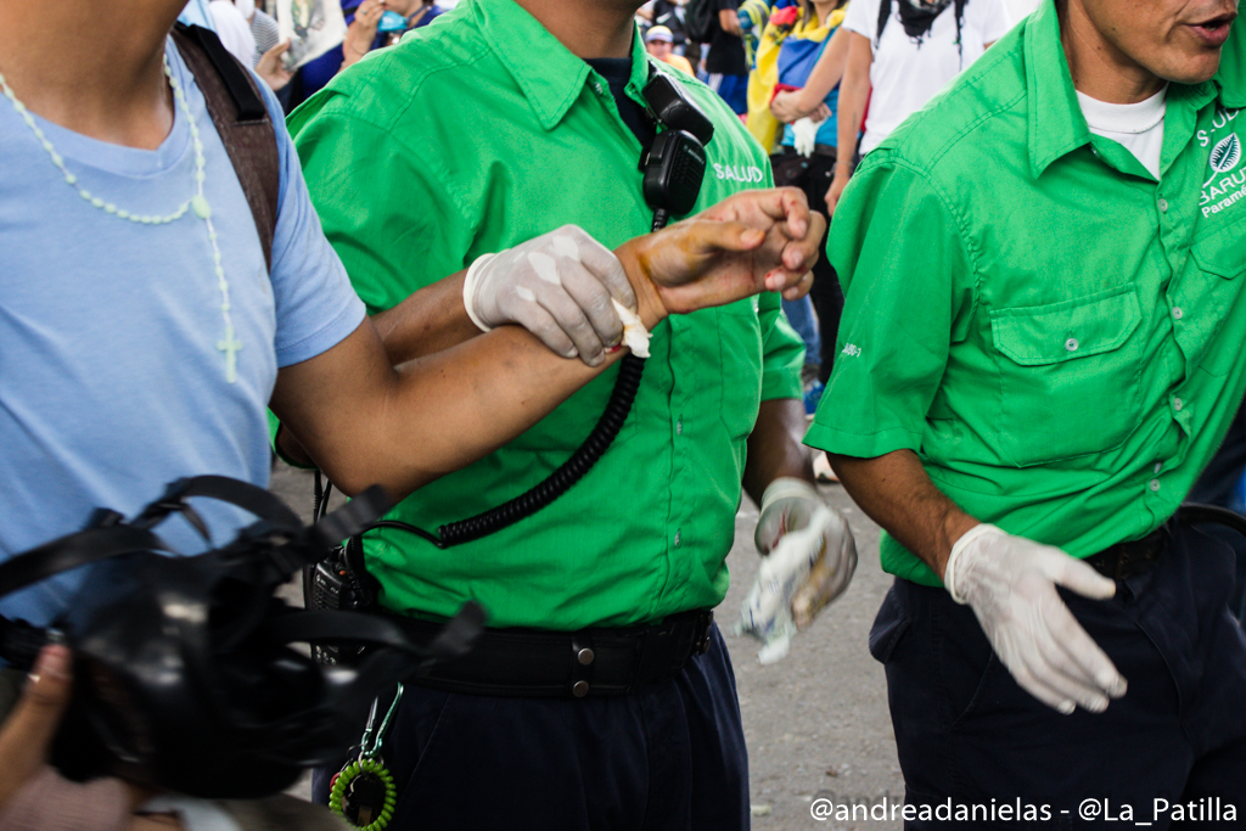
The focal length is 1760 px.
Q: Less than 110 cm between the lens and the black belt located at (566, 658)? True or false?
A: False.
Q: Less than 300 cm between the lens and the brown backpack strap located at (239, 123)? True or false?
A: True.
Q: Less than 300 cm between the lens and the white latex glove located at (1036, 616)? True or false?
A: True.
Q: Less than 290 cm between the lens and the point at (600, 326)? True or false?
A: True.
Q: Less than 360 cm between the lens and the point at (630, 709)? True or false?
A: True.
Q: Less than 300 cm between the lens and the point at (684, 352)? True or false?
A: True.
